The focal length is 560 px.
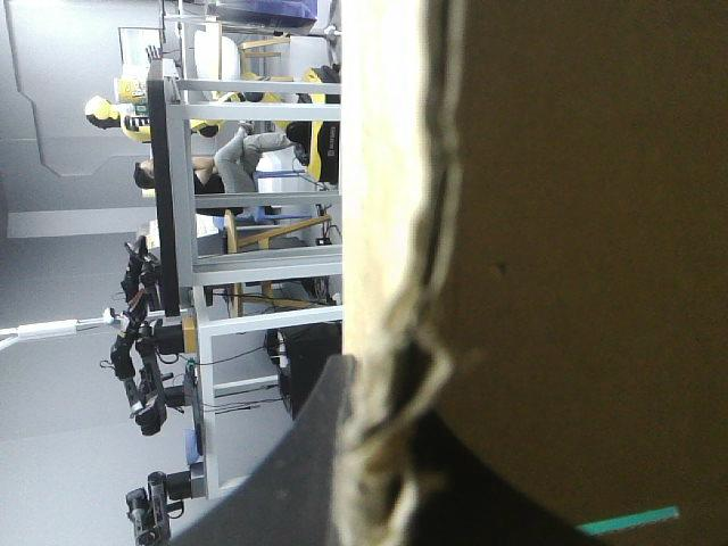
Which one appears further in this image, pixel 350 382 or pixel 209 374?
pixel 209 374

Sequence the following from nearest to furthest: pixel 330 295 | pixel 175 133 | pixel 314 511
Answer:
pixel 314 511 → pixel 175 133 → pixel 330 295

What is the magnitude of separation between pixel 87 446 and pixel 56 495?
268mm

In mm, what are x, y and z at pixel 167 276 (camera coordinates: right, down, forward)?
(-588, 98, 1731)

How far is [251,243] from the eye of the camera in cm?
342.2

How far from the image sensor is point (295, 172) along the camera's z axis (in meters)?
3.615

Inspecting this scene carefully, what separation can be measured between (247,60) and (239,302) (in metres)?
2.279

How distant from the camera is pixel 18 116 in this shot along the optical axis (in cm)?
470.9

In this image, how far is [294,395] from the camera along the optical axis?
209.4 centimetres

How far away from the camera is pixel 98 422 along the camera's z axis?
2.633 m

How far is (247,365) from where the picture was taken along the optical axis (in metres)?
2.534

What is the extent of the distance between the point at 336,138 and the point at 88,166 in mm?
2876

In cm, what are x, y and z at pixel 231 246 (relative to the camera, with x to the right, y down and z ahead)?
(-74.7, 0.7, 328.1)

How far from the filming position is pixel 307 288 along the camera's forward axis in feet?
12.106

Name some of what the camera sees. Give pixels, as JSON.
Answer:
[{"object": "box", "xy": [568, 226]}]

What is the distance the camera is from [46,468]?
2385 millimetres

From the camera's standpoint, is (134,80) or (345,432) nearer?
(345,432)

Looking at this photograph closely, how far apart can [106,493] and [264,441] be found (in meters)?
0.640
